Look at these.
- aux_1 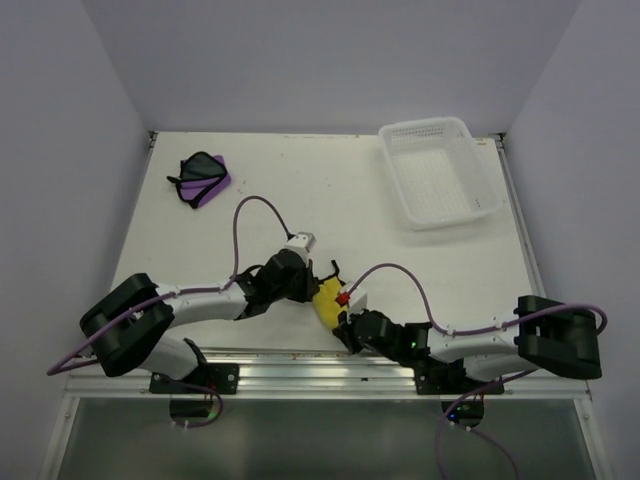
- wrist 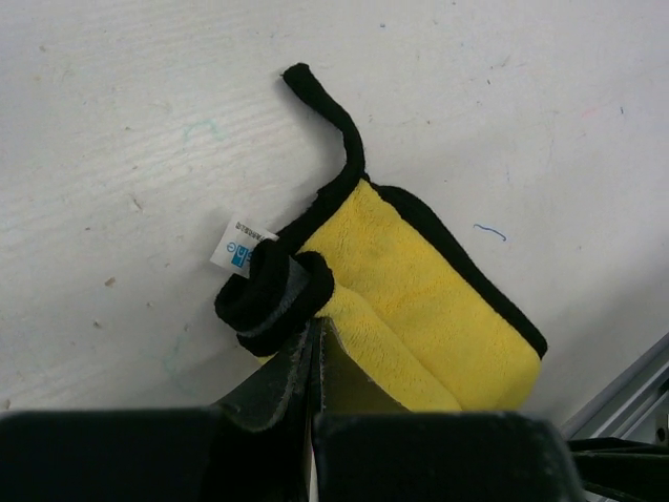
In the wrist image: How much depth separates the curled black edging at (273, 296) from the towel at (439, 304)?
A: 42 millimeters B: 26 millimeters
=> A
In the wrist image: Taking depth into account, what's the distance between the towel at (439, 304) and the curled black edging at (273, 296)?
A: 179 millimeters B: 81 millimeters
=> B
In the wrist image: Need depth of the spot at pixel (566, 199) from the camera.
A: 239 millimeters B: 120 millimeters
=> A
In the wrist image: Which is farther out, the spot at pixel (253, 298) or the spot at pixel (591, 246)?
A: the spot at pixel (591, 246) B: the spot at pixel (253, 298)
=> A
